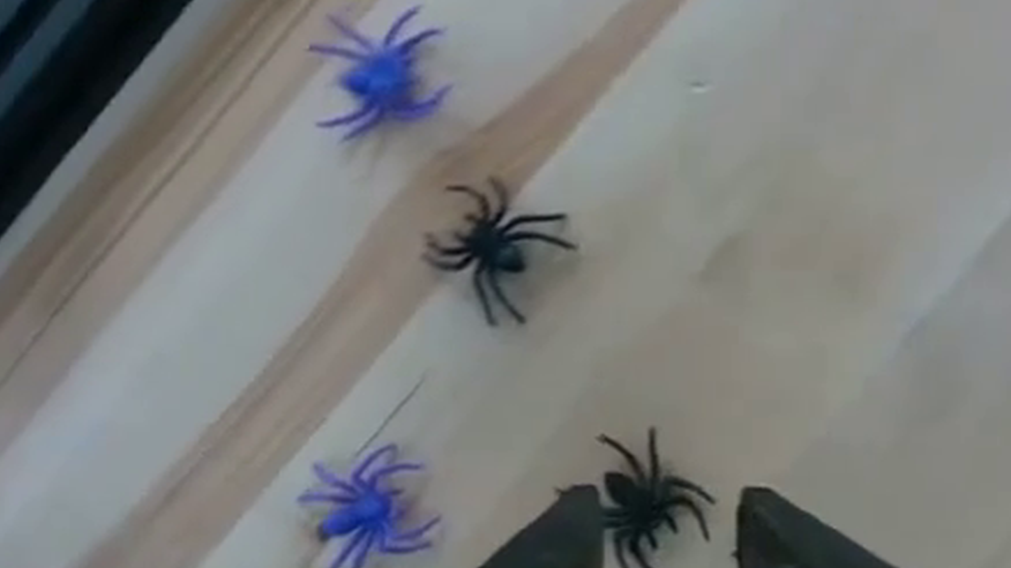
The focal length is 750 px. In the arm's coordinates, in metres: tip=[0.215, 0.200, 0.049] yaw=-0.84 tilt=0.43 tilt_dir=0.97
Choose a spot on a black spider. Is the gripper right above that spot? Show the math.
Black spider: at (652, 506)
Going straight down, the gripper lands at: (685, 499)
Offset right in the picture ~ -0.007 m
Offset up in the picture ~ -0.002 m
Picture right, in the arm's axes = (cos(yaw), sin(yaw)) = (cos(-0.84), sin(-0.84)) = (0.667, -0.745)
Picture up, in the arm's axes = (-sin(yaw), cos(yaw)) = (0.745, 0.667)
Move = offset right * picture right + offset up * picture up = -0.007 * (0.667, -0.745) + (-0.002) * (0.745, 0.667) = (-0.006, 0.004) m
New position = tip + move = (0.215, 0.200) + (-0.006, 0.004) = (0.209, 0.204) m
Distance to move = sqrt((-0.006)**2 + 0.004**2) = 0.007 m
Lined up (within 0.02 m)? 0.007 < 0.02, so yes
